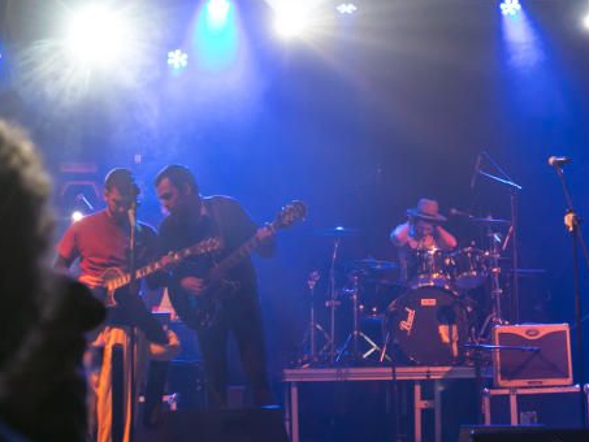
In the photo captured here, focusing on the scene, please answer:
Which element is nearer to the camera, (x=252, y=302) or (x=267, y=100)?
(x=252, y=302)

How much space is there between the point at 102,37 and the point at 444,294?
17.1 feet

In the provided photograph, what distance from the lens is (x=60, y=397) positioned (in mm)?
2171

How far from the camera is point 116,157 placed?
43.0 ft

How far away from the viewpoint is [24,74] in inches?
490

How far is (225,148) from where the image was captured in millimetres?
13477

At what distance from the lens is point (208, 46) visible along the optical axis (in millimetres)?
12846

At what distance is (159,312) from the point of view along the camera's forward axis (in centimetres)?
1028

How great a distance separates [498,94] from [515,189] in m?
1.40

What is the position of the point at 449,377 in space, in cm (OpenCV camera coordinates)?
(179, 181, 1098)

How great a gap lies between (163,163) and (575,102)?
5.81 m

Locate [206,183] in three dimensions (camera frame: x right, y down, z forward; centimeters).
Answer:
(-121, -52, 1338)

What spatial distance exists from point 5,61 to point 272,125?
3.60m

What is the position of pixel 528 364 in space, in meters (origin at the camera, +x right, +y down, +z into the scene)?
(2.60, 1.59, 10.45)

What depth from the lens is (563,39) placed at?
1302cm

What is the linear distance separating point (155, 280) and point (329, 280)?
443cm

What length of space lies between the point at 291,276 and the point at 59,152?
11.5 ft

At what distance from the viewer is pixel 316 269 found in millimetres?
13158

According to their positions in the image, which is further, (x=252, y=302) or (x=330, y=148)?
(x=330, y=148)

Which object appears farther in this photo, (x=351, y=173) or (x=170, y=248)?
(x=351, y=173)

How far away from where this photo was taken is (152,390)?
26.7ft

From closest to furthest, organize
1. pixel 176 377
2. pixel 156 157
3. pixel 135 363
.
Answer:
pixel 135 363, pixel 176 377, pixel 156 157

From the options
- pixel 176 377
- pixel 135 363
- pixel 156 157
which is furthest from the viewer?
pixel 156 157
